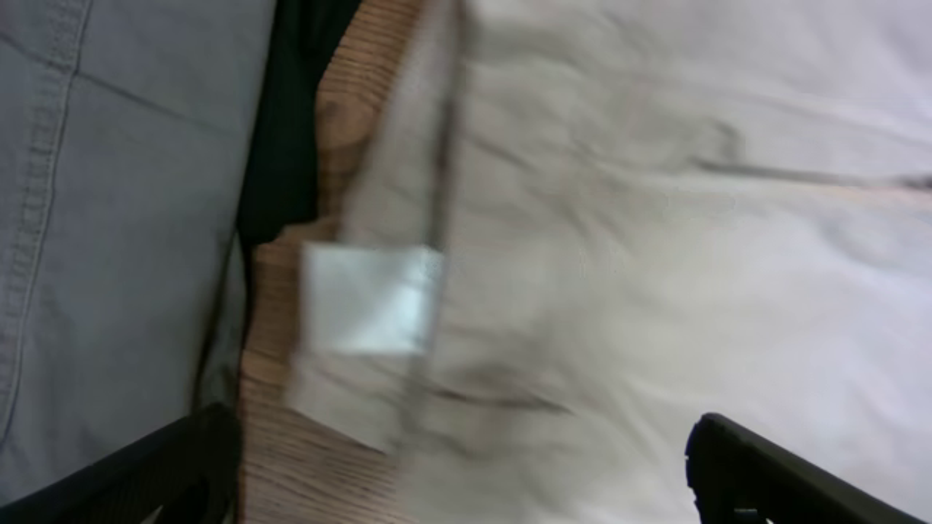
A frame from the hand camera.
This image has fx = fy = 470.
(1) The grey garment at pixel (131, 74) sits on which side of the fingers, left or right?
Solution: left
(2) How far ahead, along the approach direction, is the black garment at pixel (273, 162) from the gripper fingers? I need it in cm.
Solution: 11.8 centimeters
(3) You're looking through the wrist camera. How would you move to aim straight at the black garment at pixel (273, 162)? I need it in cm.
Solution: 7.9 centimeters to the left and 2.5 centimeters up
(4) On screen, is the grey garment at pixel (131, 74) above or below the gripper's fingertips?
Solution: above
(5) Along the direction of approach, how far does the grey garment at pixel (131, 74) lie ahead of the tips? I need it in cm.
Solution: 12.0 centimeters
